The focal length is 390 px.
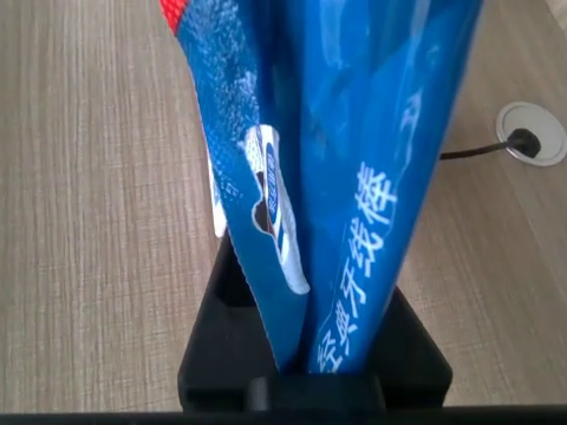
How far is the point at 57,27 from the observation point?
0.818ft

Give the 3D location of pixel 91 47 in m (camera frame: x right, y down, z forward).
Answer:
(-0.130, -0.112, 0.250)

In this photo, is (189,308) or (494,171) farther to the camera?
(494,171)

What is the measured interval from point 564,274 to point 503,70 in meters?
0.172

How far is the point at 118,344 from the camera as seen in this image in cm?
19.3

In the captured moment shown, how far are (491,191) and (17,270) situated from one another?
306 millimetres

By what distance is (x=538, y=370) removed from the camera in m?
0.243

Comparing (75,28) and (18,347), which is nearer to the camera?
(18,347)

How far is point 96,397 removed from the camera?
0.597ft

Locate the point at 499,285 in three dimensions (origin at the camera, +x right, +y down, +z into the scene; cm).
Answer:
(13.8, 4.7, 25.8)

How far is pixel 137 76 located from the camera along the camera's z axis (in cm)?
25.0

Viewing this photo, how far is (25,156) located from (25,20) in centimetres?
10.5

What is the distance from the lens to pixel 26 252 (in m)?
0.197

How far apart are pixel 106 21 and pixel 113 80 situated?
2.02 inches

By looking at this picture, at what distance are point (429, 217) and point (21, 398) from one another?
256mm

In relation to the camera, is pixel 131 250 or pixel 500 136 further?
pixel 500 136

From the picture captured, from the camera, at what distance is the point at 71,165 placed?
219mm

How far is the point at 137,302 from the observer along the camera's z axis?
20.2 cm

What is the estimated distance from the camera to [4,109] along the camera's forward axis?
221mm

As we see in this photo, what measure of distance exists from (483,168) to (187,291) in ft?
0.742

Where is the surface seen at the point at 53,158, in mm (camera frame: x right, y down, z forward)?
(-136, -32, 218)
